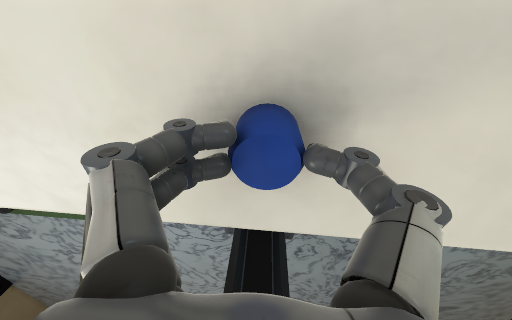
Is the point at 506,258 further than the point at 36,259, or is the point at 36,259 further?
the point at 36,259

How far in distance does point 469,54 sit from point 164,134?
18.2 centimetres

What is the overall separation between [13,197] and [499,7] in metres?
0.456

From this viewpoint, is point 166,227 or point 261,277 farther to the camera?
point 166,227

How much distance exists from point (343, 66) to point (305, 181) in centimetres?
10.1

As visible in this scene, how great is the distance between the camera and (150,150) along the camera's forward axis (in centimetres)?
7.8

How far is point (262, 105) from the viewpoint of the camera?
0.134 meters

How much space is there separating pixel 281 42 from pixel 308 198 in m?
0.142

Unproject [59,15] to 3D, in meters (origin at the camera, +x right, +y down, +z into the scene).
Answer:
(-0.121, -0.089, 0.114)

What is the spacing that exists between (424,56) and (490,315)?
151.06 inches

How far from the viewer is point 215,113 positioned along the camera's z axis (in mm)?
144

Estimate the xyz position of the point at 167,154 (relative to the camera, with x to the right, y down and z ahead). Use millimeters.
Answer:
(-40, -3, 84)

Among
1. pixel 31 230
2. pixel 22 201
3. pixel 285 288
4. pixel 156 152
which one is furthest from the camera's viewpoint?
pixel 31 230

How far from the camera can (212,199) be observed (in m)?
0.201

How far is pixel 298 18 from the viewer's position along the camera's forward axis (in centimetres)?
10.7

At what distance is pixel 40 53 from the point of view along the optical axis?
0.127 metres

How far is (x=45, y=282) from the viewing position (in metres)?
2.415

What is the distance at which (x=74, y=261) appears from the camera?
78.97 inches

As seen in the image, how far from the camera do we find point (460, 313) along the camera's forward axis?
217.8 cm

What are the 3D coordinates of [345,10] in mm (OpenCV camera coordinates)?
(51, -84, 104)

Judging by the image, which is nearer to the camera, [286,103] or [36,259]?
[286,103]

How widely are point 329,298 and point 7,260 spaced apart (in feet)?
12.204

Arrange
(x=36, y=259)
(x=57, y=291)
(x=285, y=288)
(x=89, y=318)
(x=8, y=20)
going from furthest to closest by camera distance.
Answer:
(x=57, y=291) → (x=36, y=259) → (x=285, y=288) → (x=8, y=20) → (x=89, y=318)
